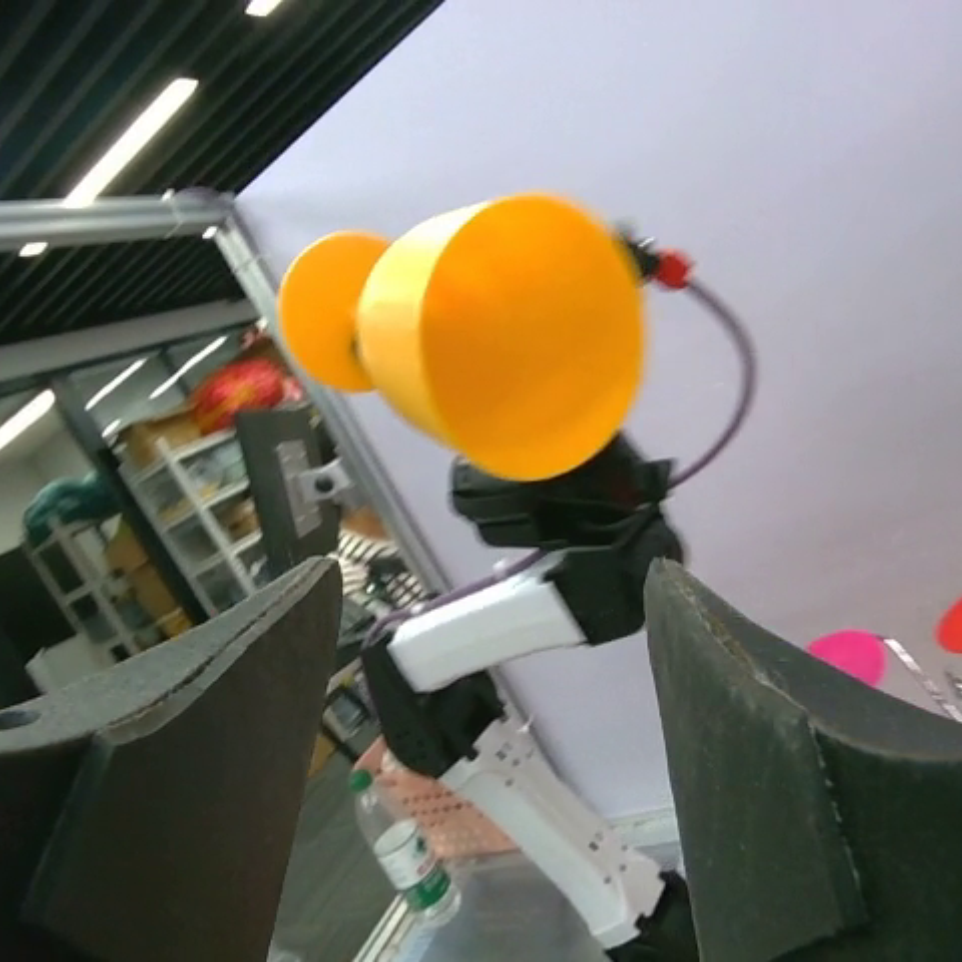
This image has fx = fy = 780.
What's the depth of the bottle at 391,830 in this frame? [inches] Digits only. 38.9
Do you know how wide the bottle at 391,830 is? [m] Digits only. 0.062
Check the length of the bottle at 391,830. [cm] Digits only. 22.5
